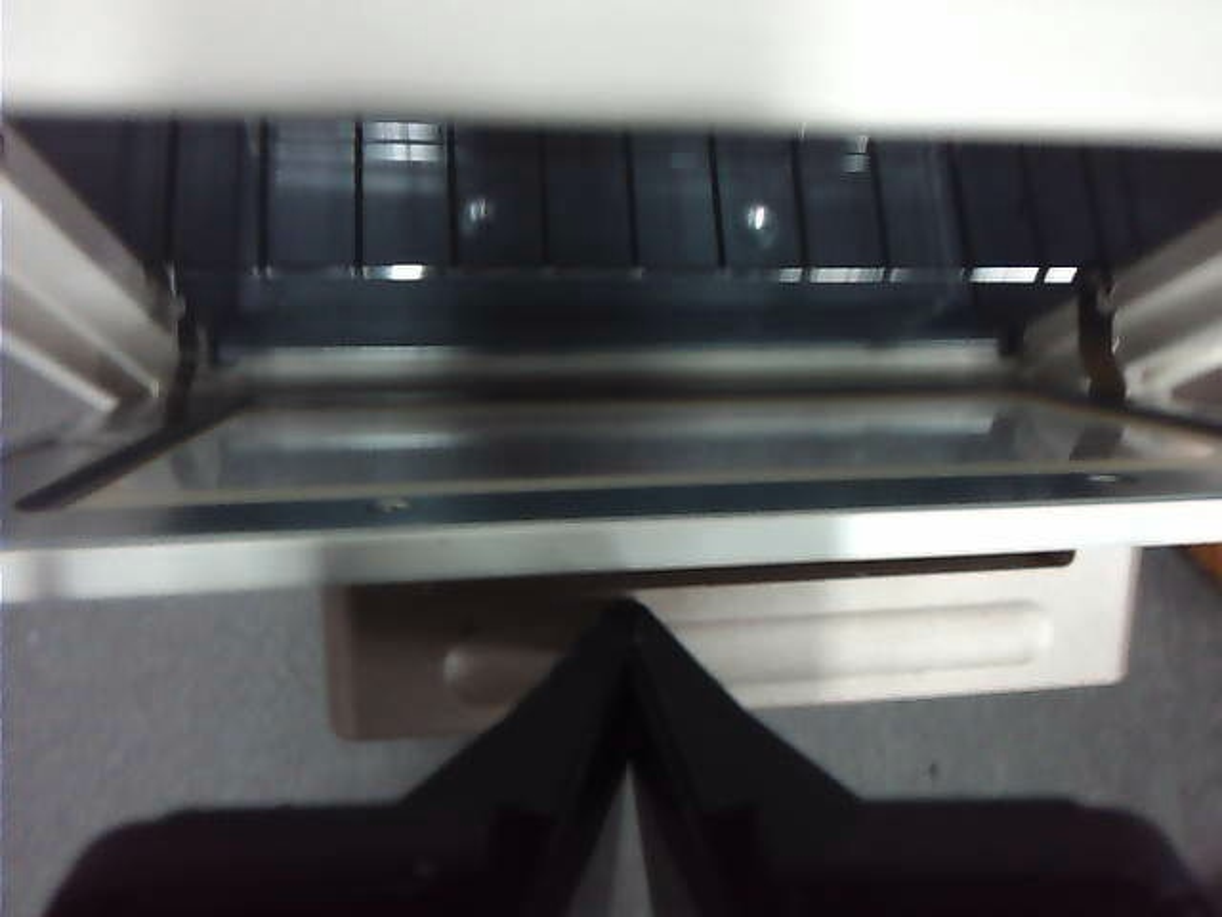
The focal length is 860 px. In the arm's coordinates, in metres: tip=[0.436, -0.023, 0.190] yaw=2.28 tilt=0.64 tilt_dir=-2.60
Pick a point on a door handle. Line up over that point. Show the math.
Door handle: pixel (764, 640)
Spot straight below the gripper: (564, 685)
Offset right in the picture ~ 0.038 m
Offset up in the picture ~ 0.009 m
Picture right, in the arm's axes = (cos(yaw), sin(yaw)) = (cos(2.28), sin(2.28)) = (-0.651, 0.759)
Picture up, in the arm's axes = (-sin(yaw), cos(yaw)) = (-0.759, -0.651)
Move = offset right * picture right + offset up * picture up = 0.038 * (-0.651, 0.759) + 0.009 * (-0.759, -0.651) = (-0.032, 0.023) m
New position = tip + move = (0.436, -0.023) + (-0.032, 0.023) = (0.404, 0.000) m
Length of the move = sqrt((-0.032)**2 + 0.023**2) = 0.039 m
Already lined up (within 0.02 m)? 0.039 >= 0.02, so no
